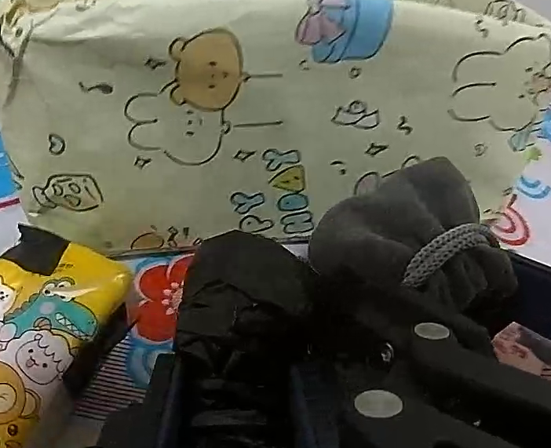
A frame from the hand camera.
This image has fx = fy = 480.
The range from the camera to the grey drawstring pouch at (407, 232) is 0.13 metres.
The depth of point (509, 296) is 0.12 metres.
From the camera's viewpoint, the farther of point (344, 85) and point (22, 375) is point (344, 85).
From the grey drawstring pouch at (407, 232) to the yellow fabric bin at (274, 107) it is 0.05 metres.
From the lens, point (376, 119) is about 0.15 metres away.
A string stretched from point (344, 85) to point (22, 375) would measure 0.12 metres.
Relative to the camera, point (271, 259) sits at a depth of 0.13 metres.
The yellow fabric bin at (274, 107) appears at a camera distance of 0.14 metres.
